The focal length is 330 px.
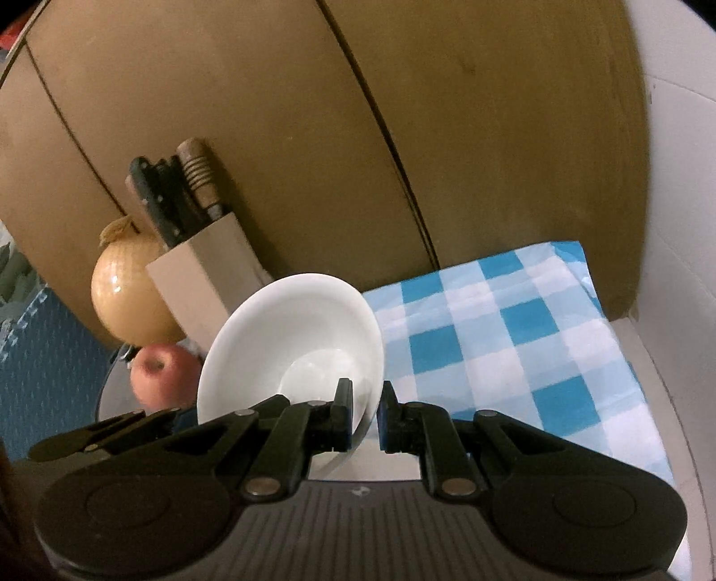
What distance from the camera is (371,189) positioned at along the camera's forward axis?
0.39 metres

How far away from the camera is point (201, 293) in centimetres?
31.8

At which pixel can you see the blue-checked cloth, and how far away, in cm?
(515, 358), 31.5 cm

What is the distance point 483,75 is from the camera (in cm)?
28.1

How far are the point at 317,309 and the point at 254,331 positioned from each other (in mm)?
38

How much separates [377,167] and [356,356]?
281mm

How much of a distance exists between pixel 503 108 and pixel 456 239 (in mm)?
186

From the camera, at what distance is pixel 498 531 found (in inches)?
1.67

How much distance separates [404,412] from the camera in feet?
0.33

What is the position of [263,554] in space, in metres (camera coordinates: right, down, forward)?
(-0.014, 0.036, 0.039)

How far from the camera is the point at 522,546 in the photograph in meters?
0.04

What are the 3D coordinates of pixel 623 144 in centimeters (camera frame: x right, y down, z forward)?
(35.7, -22.5, 30.6)

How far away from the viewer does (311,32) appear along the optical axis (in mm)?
259

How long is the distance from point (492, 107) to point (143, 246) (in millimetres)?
441

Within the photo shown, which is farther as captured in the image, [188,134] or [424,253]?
[424,253]

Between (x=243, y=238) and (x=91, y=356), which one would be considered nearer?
(x=243, y=238)

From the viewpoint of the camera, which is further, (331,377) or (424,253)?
(424,253)

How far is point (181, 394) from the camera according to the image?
0.31 meters
